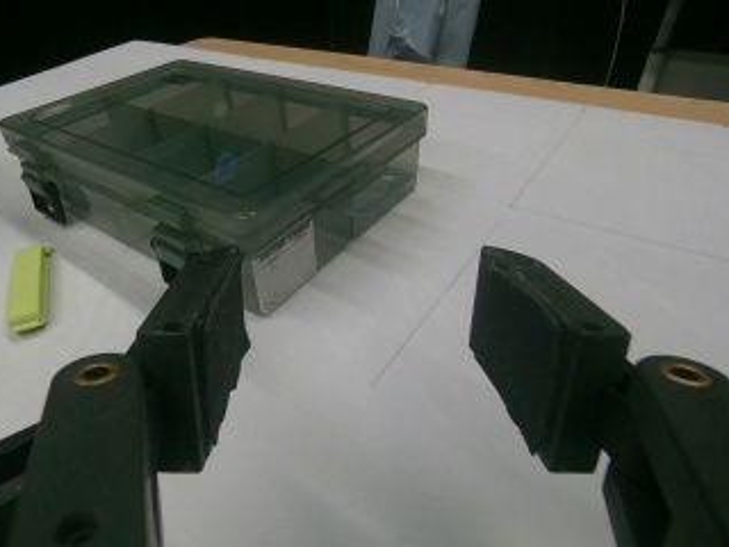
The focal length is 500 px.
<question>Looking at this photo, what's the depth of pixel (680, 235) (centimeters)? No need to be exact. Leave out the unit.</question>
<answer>24</answer>
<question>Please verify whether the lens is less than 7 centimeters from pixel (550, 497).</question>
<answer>no</answer>
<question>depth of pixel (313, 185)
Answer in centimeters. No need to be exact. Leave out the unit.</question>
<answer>19</answer>
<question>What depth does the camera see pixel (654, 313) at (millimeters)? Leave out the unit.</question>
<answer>199</answer>
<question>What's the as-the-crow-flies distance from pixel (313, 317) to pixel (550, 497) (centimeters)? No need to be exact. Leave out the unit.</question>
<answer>10</answer>
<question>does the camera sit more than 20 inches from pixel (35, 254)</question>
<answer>no</answer>
